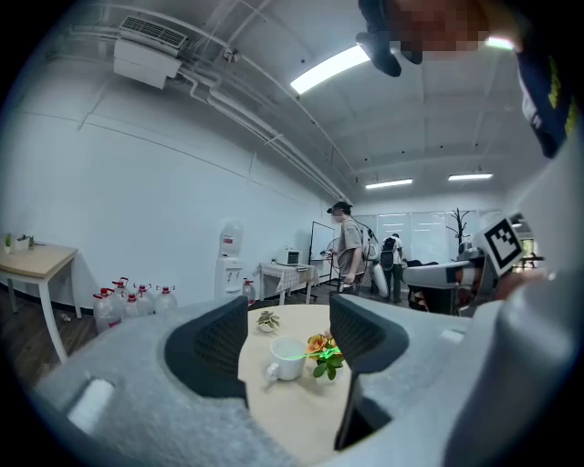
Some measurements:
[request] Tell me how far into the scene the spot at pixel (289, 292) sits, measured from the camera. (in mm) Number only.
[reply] 2861
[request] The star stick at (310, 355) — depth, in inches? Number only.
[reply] 10.4
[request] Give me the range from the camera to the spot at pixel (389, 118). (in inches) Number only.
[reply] 74.7
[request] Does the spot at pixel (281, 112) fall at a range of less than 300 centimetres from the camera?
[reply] yes
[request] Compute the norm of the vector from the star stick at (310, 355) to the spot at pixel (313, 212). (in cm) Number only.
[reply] 353.2
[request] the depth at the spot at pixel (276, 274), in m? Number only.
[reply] 2.048
